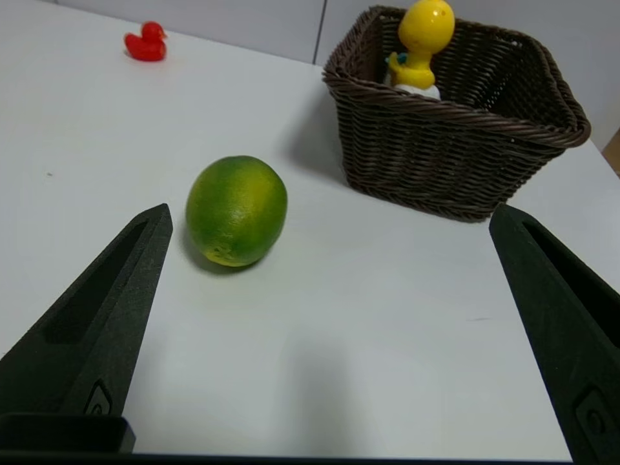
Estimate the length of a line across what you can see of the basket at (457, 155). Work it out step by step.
Actual size ≈ 17.5 cm
Edge pixels: (330, 92), (580, 145)
Size in the image = sqrt((580 - 330)^2 + (145 - 92)^2) = 256 px
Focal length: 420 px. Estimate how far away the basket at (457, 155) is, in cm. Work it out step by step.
Depth = focal length * actual size / size in the image = 420 * 17.5 / 256 = 28.7 cm
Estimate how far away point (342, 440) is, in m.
0.212
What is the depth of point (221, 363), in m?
0.233
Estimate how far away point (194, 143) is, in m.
0.398
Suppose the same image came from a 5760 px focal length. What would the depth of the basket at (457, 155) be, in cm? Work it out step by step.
Depth = focal length * actual size / size in the image = 5760 * 17.5 / 256 = 393.8 cm
